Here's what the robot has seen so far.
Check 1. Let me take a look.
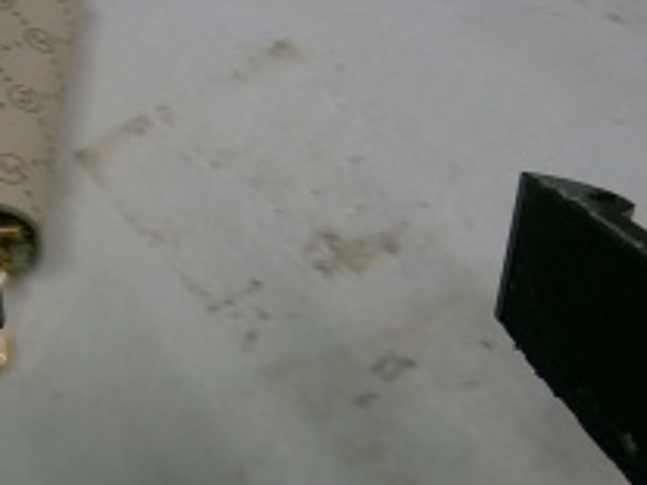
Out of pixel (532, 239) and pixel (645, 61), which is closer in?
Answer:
pixel (532, 239)
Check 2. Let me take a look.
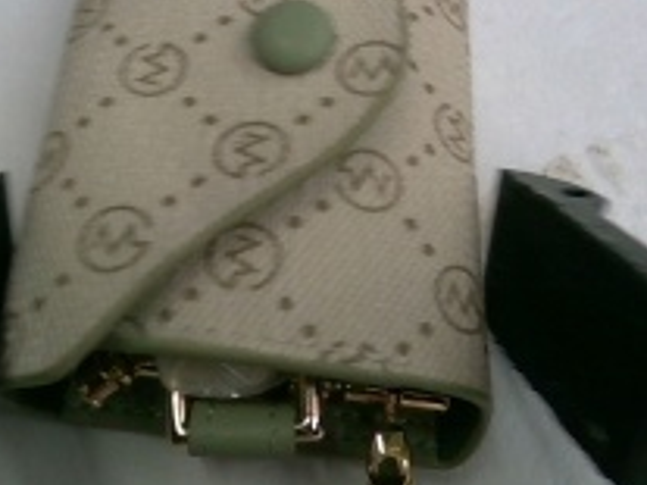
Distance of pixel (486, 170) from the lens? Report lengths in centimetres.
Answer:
11.9 cm
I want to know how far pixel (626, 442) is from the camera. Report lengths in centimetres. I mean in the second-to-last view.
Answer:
8.6 cm
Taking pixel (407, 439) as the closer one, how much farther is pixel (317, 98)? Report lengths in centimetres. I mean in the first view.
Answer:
5.7 cm
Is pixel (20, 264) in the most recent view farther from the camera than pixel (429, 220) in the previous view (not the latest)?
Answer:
no
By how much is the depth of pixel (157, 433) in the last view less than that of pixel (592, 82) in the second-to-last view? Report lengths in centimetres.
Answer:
11.3 cm
